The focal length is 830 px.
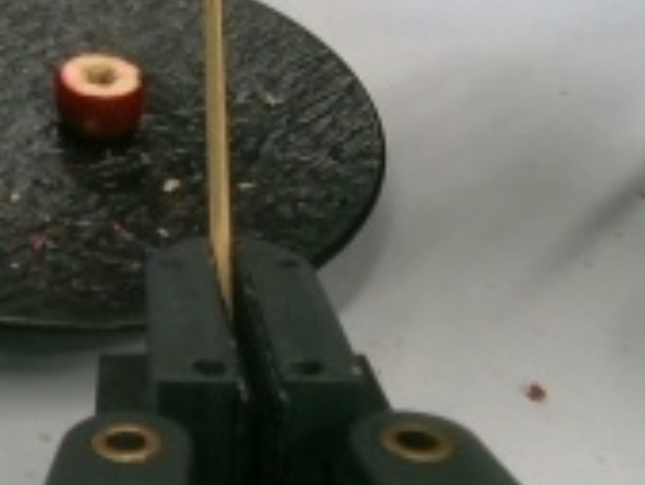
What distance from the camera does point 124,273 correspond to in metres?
0.207

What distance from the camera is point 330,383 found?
0.079 metres

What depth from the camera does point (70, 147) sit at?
0.816ft

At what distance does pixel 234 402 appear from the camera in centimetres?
7.9

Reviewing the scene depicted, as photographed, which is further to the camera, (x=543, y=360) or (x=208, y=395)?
(x=543, y=360)

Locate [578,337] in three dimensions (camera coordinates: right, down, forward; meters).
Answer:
(0.070, 0.027, 0.255)

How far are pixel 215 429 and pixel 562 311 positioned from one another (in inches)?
7.87

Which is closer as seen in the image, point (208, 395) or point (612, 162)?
point (208, 395)

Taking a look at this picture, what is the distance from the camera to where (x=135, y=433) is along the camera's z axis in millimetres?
71

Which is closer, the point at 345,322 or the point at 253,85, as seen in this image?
the point at 345,322

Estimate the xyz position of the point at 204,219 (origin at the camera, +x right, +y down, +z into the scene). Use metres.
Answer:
(-0.034, -0.007, 0.236)

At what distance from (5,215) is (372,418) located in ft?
0.547

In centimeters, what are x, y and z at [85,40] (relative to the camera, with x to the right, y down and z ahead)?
(-8.6, -7.4, 29.5)

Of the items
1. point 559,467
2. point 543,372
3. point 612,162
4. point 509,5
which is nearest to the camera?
point 559,467

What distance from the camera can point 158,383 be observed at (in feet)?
0.254

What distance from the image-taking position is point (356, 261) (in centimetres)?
25.7

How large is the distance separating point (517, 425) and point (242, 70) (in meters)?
0.152

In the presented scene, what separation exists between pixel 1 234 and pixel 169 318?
138mm

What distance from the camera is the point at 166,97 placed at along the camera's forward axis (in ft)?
0.931

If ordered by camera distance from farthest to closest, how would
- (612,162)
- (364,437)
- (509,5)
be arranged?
(509,5) > (612,162) > (364,437)

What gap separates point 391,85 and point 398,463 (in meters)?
0.289

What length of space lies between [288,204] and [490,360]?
69 mm

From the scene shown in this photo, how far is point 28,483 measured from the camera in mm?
170
